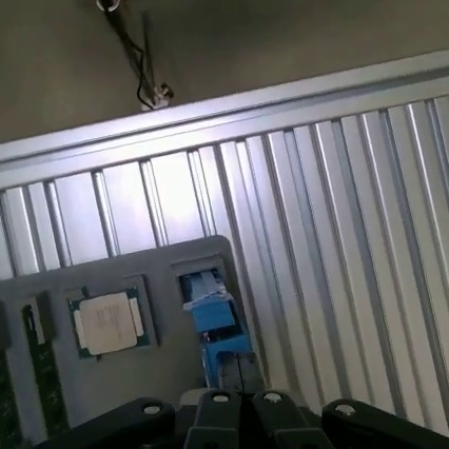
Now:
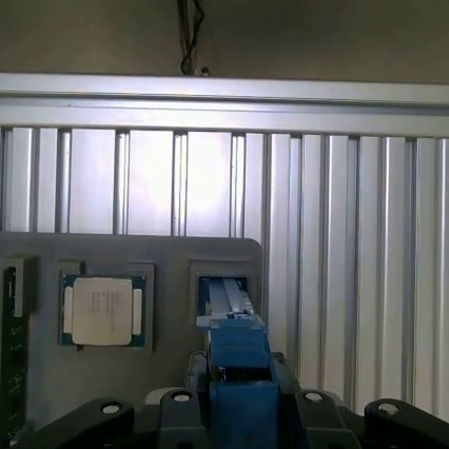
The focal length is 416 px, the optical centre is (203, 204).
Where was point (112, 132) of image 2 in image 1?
[88, 174]
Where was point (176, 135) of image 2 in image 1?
[141, 163]
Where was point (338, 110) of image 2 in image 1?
[270, 110]
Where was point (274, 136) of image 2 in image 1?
[222, 145]
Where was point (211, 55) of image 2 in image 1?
[169, 66]
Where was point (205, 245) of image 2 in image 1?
[184, 249]
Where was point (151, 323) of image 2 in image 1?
[151, 323]
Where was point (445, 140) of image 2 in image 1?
[364, 115]
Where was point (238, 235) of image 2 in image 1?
[211, 234]
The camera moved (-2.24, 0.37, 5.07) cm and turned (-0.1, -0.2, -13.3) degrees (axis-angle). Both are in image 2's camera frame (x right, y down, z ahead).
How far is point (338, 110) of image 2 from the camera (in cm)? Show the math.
In image 1: (270, 110)
Lens distortion: small
With the camera's turn undone = (270, 110) rotated by (0.1, 0.2, 13.3) degrees = (291, 127)
Shift in x = 291 − 338 = -47 px
Pixels from centre = 291 − 203 = 88 px
Depth = (focal length × move right − pixels from centre × move ahead) ÷ shift = (416 × (-2.24) − 88 × 5.07) ÷ (-47) = (-931.84 − 446.16) ÷ (-47) = -1378 ÷ (-47) = 29.3 cm
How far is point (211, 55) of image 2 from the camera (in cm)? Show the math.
In image 1: (169, 66)
Lens distortion: small
With the camera's turn undone = (169, 66) rotated by (0.1, 0.2, 13.3) degrees = (203, 61)
Shift in x = 203 − 211 = -8 px, too small to triangulate
Depth by eye ≈ 113.3 cm
